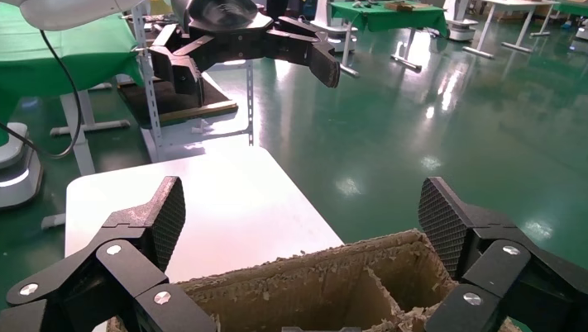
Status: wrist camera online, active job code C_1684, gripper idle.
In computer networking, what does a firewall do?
A firewall monitors network traffic and blocks or allows it according to security rules.

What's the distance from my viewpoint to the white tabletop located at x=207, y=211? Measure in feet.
3.0 ft

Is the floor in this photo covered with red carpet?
No, the floor is smooth, shiny and green.

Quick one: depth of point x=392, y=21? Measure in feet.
12.9 ft

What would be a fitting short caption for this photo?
Robot gripper above a worn divided box

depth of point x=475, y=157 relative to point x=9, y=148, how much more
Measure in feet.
3.2 ft

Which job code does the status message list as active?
The active job code is C_1684.

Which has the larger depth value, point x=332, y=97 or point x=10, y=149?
Point x=332, y=97

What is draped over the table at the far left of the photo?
A green cloth

